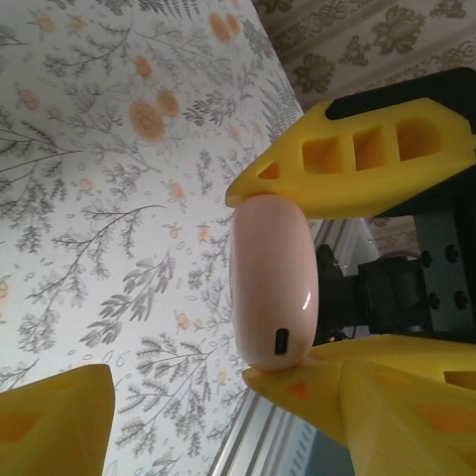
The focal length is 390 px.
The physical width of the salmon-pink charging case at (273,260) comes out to two centimetres.
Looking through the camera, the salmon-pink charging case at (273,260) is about nine centimetres away.
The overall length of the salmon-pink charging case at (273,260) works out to five centimetres.
